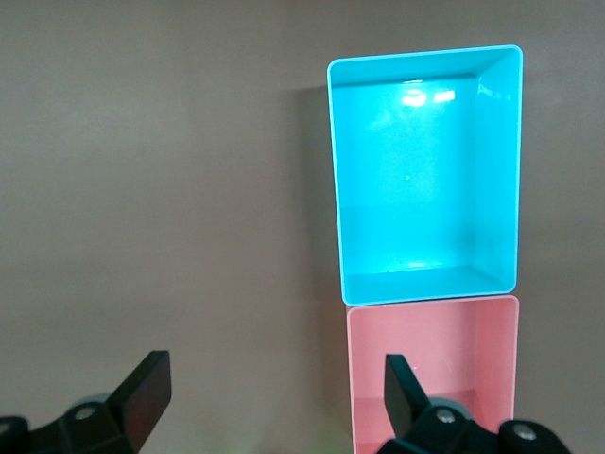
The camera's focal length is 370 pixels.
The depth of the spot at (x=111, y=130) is 56 cm.
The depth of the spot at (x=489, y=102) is 52 cm.
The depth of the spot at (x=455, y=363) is 63 cm.
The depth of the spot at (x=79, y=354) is 62 cm.
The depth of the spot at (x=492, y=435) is 10 cm.
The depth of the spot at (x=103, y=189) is 57 cm.
